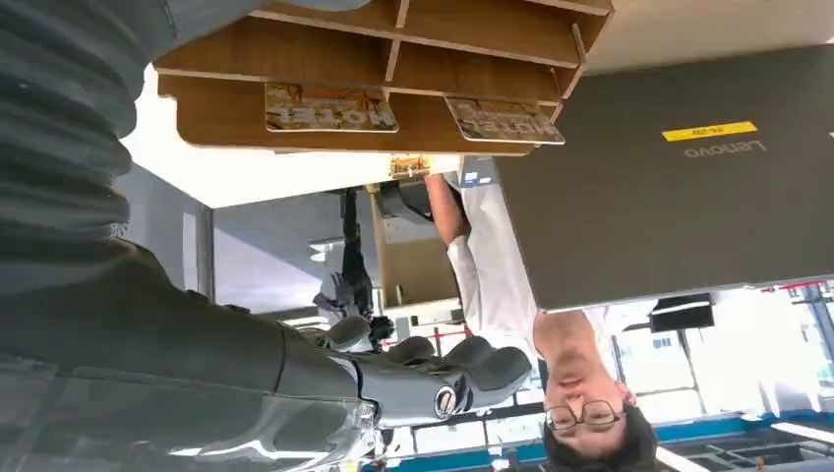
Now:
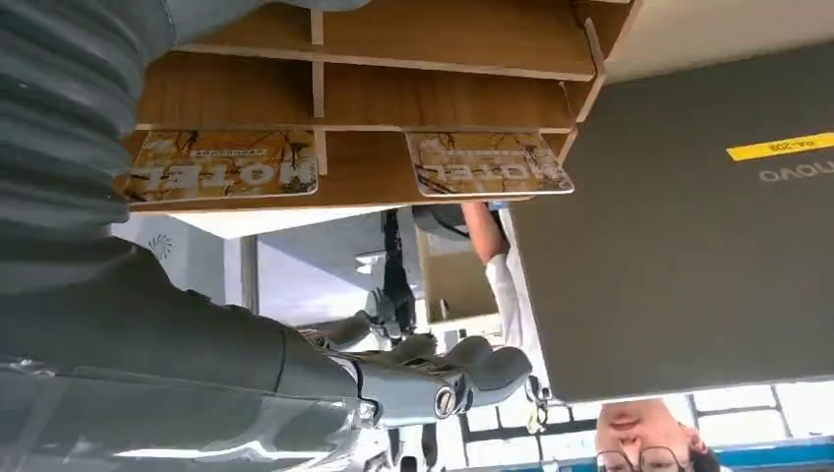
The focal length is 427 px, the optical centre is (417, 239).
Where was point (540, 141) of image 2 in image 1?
[538, 109]
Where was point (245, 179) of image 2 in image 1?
[347, 119]
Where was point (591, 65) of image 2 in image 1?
[576, 56]
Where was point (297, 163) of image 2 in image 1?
[379, 112]
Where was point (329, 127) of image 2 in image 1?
[393, 89]
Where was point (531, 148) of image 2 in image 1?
[533, 114]
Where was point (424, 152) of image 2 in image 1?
[461, 111]
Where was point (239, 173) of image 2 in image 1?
[342, 115]
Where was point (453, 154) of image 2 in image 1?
[482, 114]
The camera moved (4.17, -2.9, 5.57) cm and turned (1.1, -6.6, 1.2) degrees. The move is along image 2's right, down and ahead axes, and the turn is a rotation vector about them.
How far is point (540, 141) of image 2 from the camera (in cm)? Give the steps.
Match in image 1: (538, 109)
Lens distortion: small
Without the rotation = (538, 109) rotated by (-1.1, 6.6, -1.2) degrees = (589, 110)
Shift in x = 589 - 540 = 49 px
Pixels from centre = 589 - 417 = 172 px
Depth = (focal length × move right - pixels from centre × move ahead) / shift = (427 × 4.17 - 172 × 5.57) / 49 = (1780.59 - 958.04) / 49 = 822.55 / 49 = 16.8 cm
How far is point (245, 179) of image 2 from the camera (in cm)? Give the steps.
Match in image 1: (347, 119)
Lens distortion: small
Without the rotation = (347, 119) rotated by (-1.1, 6.6, -1.2) degrees = (395, 130)
Shift in x = 395 - 245 = 150 px
Pixels from centre = 395 - 417 = -22 px
Depth = (focal length × move right - pixels from centre × move ahead) / shift = (427 × 4.17 - (-22) × 5.57) / 150 = (1780.59 - (-122.54)) / 150 = 1903.13 / 150 = 12.7 cm
